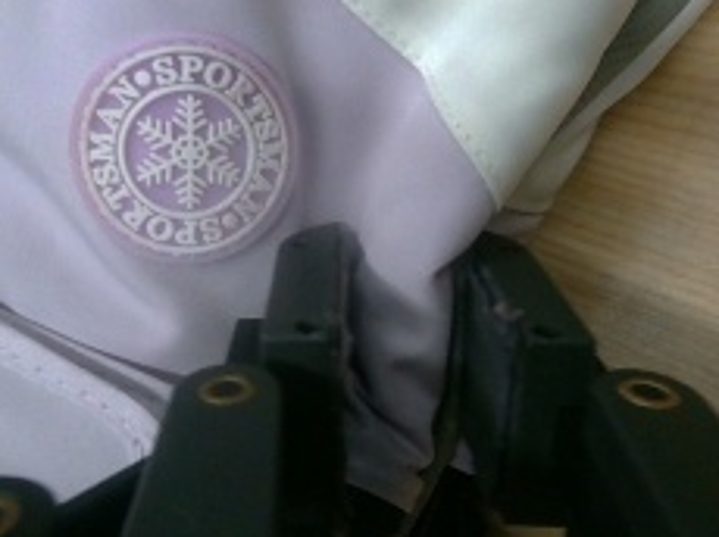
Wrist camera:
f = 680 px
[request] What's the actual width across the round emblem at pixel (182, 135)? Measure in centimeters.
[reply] 2.8cm
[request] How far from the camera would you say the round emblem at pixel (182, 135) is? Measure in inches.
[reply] 3.6in
